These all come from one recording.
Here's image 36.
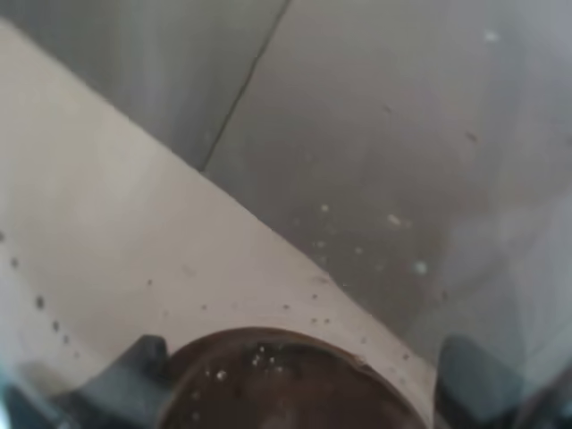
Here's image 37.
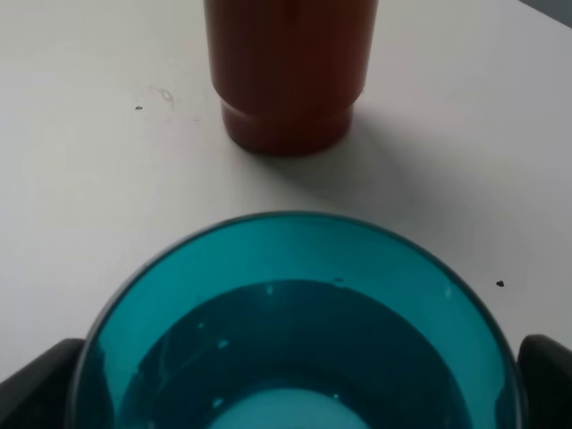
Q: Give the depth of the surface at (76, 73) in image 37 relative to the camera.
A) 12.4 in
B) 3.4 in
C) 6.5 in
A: A)
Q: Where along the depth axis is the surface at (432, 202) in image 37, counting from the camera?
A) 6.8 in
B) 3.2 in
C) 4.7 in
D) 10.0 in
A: D)
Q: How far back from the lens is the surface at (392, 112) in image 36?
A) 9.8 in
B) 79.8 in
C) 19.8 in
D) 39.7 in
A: C)
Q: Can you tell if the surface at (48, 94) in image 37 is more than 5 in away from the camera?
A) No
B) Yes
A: B)
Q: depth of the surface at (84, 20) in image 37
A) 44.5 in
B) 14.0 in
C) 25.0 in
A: B)
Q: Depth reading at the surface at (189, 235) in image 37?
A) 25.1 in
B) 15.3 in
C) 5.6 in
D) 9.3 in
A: D)
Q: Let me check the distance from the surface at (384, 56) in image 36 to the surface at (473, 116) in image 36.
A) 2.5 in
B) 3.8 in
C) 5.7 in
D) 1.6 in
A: B)
